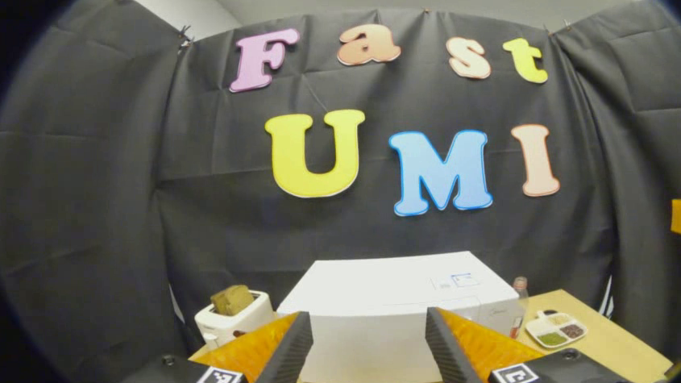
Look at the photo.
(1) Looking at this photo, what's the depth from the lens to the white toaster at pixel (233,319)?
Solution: 495 mm.
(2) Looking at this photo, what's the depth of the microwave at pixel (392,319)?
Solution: 359 mm.
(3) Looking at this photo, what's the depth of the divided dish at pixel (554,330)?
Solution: 413 mm.
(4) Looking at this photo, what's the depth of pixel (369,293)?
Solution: 445 mm.
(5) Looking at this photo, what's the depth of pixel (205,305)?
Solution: 806 mm.
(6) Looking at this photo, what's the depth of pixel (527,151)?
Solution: 773 mm.
